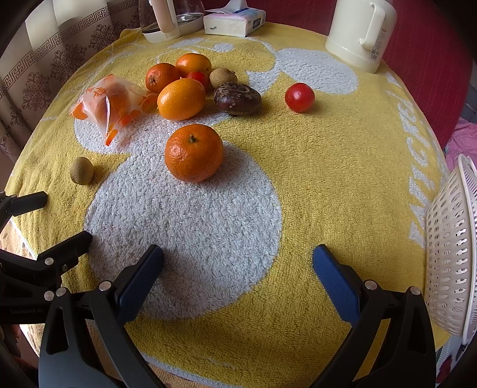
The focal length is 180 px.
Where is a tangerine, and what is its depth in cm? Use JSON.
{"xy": [194, 148], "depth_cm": 10.5}
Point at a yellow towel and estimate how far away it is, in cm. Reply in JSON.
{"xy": [348, 174], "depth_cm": 13.3}
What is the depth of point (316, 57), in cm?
22.1
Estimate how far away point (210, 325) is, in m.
0.089
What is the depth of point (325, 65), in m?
0.209
